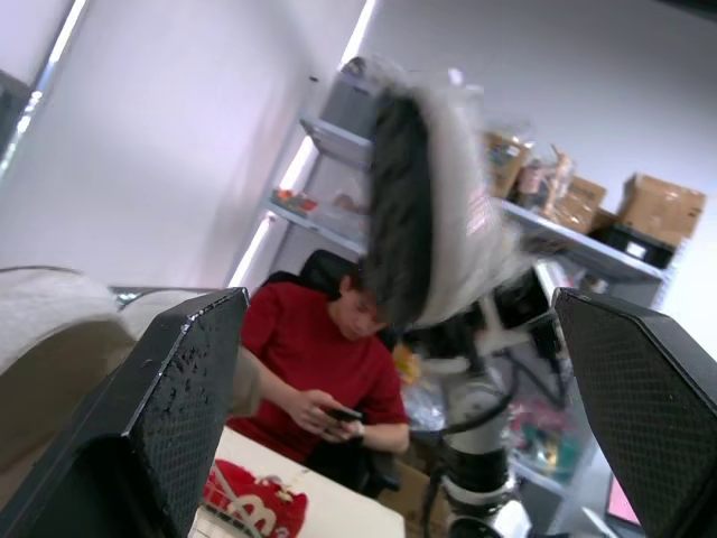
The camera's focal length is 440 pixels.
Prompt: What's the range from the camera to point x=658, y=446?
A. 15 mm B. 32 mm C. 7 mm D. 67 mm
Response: D

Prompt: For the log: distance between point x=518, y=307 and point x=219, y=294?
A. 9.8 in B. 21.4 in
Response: A

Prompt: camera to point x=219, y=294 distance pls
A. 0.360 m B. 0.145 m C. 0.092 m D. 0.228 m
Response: C

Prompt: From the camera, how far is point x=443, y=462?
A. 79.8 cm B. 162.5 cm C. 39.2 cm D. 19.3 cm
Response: C

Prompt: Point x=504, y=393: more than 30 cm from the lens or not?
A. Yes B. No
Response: A

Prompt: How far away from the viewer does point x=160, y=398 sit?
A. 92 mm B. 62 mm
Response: B

